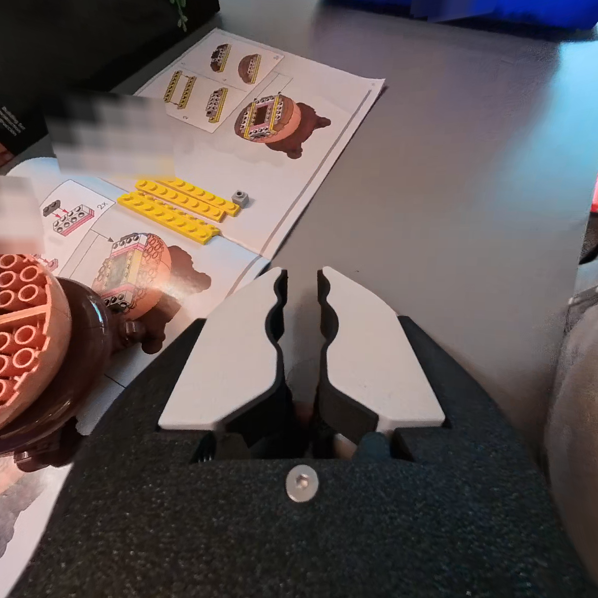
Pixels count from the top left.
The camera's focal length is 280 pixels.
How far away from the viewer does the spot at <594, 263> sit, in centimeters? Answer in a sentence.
The distance between the lens and the spot at <594, 263> is 17.0 cm.
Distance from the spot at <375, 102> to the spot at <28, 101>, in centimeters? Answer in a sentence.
A string stretched from the spot at <28, 101> to the spot at <375, 102> would measure 25.4 cm.
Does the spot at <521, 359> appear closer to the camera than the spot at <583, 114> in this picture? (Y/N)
Y
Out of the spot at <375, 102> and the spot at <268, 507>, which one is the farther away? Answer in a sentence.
Between the spot at <375, 102> and the spot at <268, 507>, the one lying at greater depth is the spot at <375, 102>.
